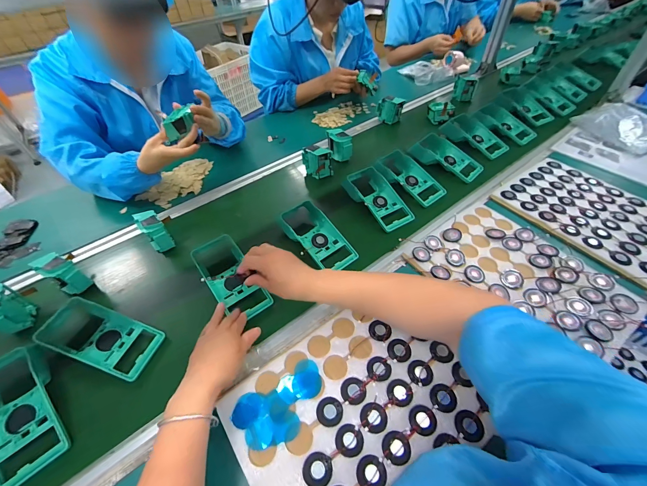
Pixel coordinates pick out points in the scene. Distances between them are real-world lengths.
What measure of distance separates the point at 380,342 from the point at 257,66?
102.5cm

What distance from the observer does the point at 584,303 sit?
1.558 feet

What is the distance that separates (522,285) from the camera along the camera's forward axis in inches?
19.91

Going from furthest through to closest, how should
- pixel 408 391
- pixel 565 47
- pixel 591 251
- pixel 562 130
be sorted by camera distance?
pixel 565 47 > pixel 562 130 > pixel 591 251 > pixel 408 391

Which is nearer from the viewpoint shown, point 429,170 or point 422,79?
point 429,170

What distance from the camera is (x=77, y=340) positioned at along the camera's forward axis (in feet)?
1.64

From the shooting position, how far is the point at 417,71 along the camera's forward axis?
1.25m

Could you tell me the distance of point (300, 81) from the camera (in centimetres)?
105.2

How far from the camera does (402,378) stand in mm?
395

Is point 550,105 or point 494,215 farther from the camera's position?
point 550,105

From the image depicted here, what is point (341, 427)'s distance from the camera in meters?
0.36

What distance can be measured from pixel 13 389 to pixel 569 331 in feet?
2.90

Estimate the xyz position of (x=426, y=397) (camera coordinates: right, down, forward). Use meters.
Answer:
(0.137, 0.207, 0.379)

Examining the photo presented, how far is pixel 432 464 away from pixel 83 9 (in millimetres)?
941

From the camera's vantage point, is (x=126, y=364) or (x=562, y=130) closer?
(x=126, y=364)

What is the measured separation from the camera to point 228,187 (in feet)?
2.45

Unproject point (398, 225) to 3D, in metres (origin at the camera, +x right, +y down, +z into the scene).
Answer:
(0.168, -0.040, 0.637)

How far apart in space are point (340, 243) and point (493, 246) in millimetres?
306

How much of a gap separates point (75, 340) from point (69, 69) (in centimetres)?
62.4

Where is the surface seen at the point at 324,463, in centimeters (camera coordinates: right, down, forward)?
(0.2, 26.1, 33.7)

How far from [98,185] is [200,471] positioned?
66.6 cm

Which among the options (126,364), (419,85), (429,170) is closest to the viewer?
(126,364)

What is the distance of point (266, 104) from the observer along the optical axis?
106.8 cm
